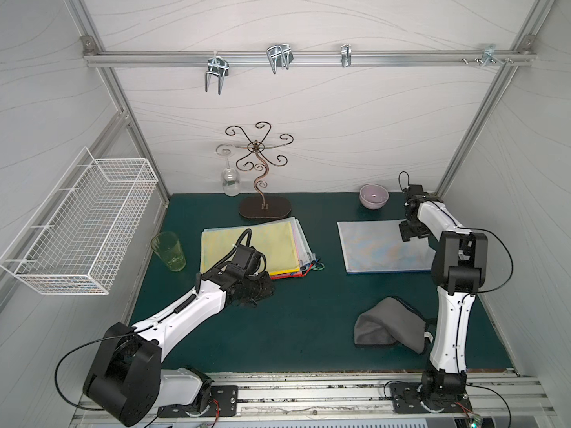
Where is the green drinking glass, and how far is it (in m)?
(166, 246), 0.961 m
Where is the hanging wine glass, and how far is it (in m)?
(230, 177), 0.970 m
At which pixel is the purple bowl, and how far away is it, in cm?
(373, 196), 120.3 cm
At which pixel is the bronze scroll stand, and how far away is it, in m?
(253, 208), 1.173 m
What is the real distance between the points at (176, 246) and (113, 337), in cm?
50.3
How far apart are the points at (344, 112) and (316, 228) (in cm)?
43.2
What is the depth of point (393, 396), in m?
0.755
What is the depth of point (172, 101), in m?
0.941
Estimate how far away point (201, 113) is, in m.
0.980
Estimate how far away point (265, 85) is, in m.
0.914
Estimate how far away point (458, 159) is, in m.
1.103
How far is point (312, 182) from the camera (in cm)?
120.8
